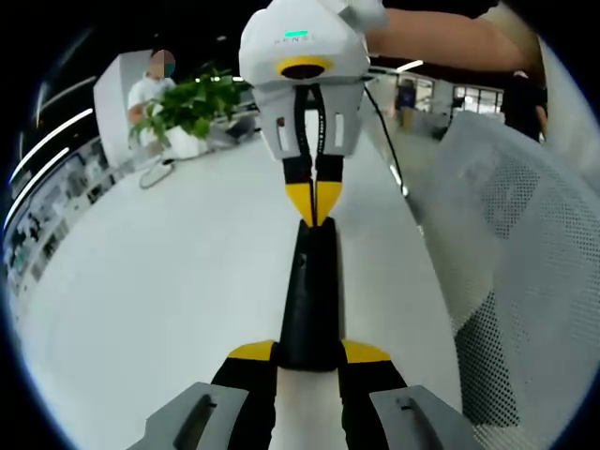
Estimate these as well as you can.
<question>Quick one: depth of the white table seen at x=159, y=300 (inches)? Reply in plain English.</question>
<answer>Around 6.0 inches.</answer>
<question>Find the difference in distance from the camera, pixel x=414, y=115 versus the slim black remote control seen at x=309, y=300. Measure in inches. Reply in plain English.</question>
<answer>The gap is 94.8 inches.</answer>
<question>Please report the distance between the lens and the potted plant seen at x=192, y=103. Measure in inches. Reply in plain English.</question>
<answer>Its depth is about 14.7 inches.</answer>
<question>camera distance: pixel x=421, y=142 less than pixel x=261, y=221? Yes or no?</question>
<answer>no</answer>
<question>Quick check: how far is pixel x=373, y=343 from the potted plant seen at x=192, y=103 (inches)? Reply in plain English.</question>
<answer>I'd say 24.8 inches.</answer>
<question>What's the as-the-crow-flies distance from pixel x=442, y=357 to the slim black remote control seen at x=309, y=300 (inches)? Reply in plain English.</question>
<answer>Close to 4.3 inches.</answer>
<question>Estimate how far from the lens pixel x=373, y=343 is. Measure in inches. Reply in plain English.</question>
<answer>It's 4.7 inches away.</answer>
<question>Of pixel x=392, y=172 and pixel x=442, y=357, which lies nearer to the camera? Reply in plain English.</question>
<answer>The closer one is pixel x=442, y=357.</answer>
